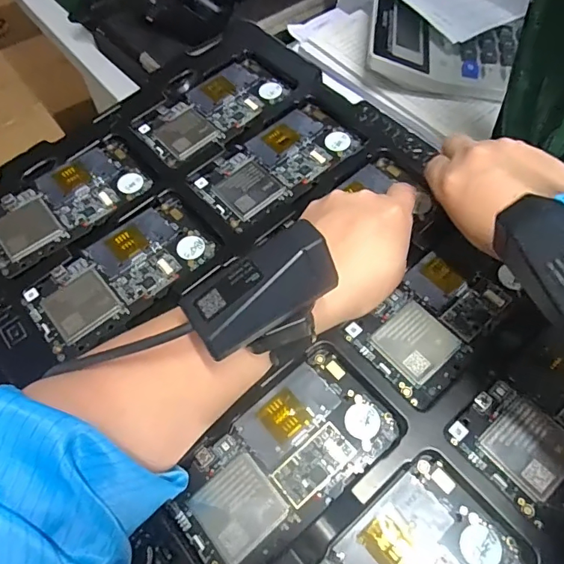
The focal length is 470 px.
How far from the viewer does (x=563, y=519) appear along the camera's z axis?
237 mm

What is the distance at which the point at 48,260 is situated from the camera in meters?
0.33

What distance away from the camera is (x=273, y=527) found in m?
0.25

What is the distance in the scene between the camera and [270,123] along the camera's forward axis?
0.38 m

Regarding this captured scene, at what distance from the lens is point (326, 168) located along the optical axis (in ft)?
1.18

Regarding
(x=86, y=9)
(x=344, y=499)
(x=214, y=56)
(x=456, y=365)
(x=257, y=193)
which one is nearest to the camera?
(x=344, y=499)

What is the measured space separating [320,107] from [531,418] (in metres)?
0.28

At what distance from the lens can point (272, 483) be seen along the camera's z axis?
256 millimetres

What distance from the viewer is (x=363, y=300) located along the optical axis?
265 mm

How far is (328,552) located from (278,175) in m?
0.25

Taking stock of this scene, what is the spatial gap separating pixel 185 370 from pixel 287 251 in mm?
78

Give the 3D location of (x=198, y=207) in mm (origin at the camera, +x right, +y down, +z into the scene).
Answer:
(-63, -56, 350)

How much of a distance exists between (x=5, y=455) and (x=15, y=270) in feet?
0.60

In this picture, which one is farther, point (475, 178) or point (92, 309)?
point (92, 309)

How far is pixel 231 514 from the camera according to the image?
0.25 m

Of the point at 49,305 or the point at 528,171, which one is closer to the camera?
the point at 528,171

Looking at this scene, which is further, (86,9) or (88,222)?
(86,9)

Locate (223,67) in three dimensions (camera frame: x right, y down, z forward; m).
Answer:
(-0.052, -0.192, 0.417)

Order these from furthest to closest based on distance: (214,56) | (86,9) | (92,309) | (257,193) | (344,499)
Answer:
(86,9), (214,56), (257,193), (92,309), (344,499)

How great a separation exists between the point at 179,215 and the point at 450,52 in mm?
287

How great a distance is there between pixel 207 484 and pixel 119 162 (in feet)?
0.85

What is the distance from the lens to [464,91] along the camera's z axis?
1.345 feet

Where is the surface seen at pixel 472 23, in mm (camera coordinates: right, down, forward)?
(170, -230, 413)
